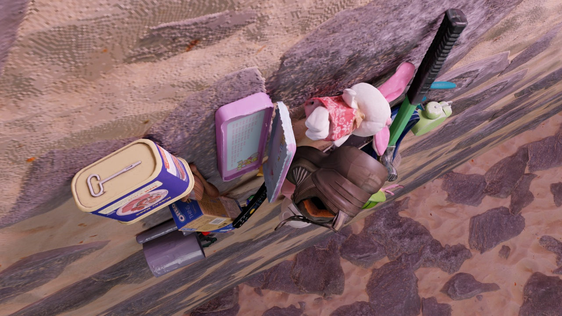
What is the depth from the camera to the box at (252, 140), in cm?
56.9
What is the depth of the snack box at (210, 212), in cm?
76.4
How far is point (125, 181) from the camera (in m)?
0.464
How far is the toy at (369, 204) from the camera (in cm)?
79.2
